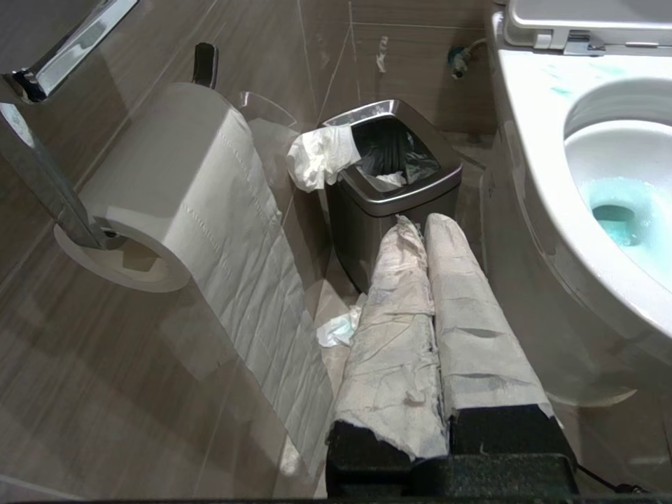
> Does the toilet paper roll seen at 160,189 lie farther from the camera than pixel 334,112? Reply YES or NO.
NO
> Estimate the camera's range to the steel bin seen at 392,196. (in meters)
0.654
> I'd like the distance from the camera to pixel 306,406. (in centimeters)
49.8
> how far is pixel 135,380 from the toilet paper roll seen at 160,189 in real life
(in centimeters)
19.3
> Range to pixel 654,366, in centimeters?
39.6
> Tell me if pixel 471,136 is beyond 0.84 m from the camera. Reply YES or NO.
YES
